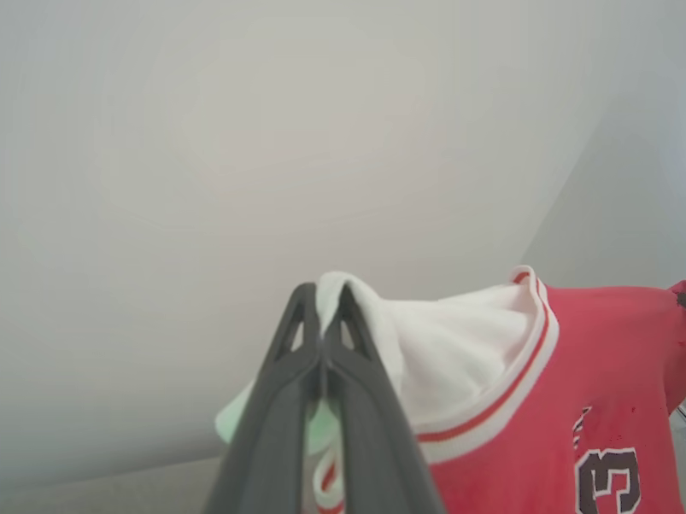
Input: For the log: distance between the point at 297,236 and the point at 203,275? (Unit: metres)
Output: 0.097 m
Input: depth of the point at 297,236
(Unit: metres)
Output: 0.418 m
Input: Let me know the depth of the point at 98,154. (Unit: metres)
Output: 0.300 m
Input: Depth to the point at 264,44, please. (Unit: metres)
Output: 0.319 m
